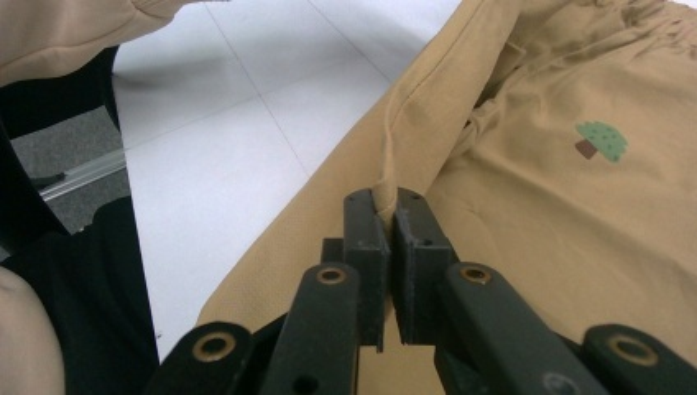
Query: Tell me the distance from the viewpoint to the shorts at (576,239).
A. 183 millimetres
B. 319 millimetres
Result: A
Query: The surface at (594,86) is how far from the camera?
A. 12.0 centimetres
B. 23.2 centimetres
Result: B
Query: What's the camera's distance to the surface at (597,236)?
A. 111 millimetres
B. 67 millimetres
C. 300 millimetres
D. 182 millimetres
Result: D
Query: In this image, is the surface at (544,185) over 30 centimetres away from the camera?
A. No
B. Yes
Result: A
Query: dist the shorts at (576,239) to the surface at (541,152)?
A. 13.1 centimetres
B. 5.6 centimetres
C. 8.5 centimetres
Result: B
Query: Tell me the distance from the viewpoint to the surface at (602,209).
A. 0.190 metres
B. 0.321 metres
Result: A
